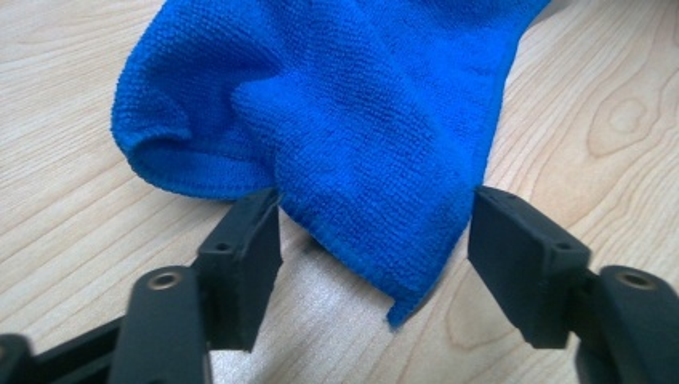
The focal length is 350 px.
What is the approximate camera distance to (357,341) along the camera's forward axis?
0.106 metres

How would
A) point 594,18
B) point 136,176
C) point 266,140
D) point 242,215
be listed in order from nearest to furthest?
1. point 242,215
2. point 266,140
3. point 136,176
4. point 594,18

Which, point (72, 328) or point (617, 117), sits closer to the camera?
point (72, 328)

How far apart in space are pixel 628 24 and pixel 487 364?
0.651 ft

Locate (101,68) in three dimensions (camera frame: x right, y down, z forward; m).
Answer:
(-0.113, -0.059, 0.164)

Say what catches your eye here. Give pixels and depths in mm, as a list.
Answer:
- blue cloth (377, 136): 100 mm

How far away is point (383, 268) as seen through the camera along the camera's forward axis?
3.57 inches

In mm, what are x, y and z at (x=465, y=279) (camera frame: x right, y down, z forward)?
(42, 29, 115)

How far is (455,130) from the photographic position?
129 millimetres

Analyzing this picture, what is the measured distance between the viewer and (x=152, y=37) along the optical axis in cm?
8.7

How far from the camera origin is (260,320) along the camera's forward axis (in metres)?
0.079

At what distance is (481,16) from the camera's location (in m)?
0.172

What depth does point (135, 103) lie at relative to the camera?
8.5 centimetres

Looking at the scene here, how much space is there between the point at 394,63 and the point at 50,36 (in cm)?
18.3

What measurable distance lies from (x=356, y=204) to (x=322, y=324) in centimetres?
4.2

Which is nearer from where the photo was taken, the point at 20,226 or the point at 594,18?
the point at 20,226

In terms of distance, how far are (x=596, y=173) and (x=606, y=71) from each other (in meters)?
0.066

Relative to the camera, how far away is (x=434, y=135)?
0.324ft
